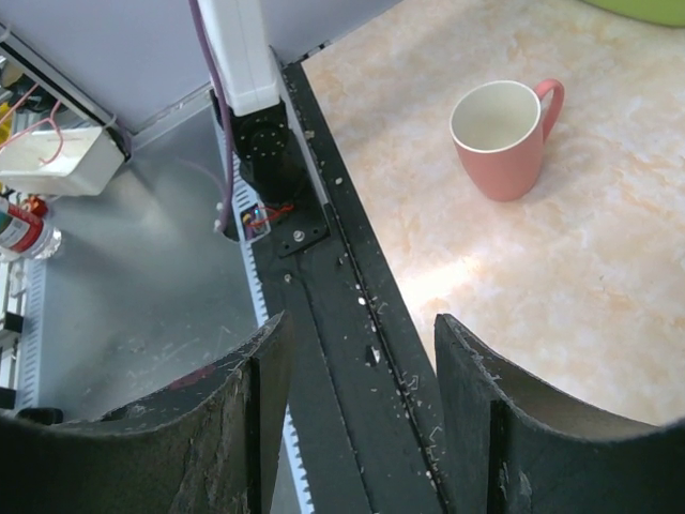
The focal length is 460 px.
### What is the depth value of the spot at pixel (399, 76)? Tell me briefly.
About 24.6 inches.

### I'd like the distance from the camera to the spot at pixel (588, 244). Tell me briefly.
Around 16.7 inches.

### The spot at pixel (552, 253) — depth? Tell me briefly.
Maybe 17.2 inches.

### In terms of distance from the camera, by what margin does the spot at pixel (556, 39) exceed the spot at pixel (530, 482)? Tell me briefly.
18.9 inches, approximately.

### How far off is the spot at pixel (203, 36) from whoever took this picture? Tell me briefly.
About 17.3 inches.

